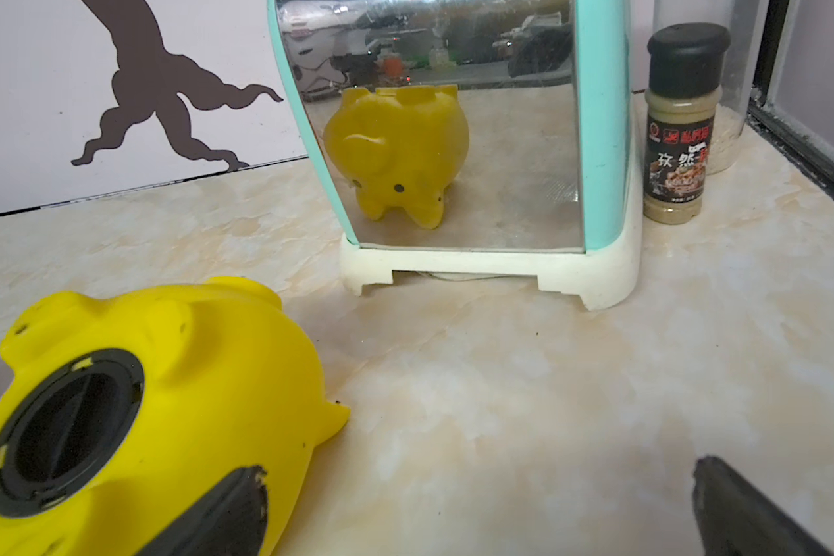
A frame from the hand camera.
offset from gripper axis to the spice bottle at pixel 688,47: right: 4 inches, up: 3 inches
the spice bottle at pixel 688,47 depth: 9 inches
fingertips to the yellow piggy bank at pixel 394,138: left: 2 inches, up: 1 inch, forward: 6 inches
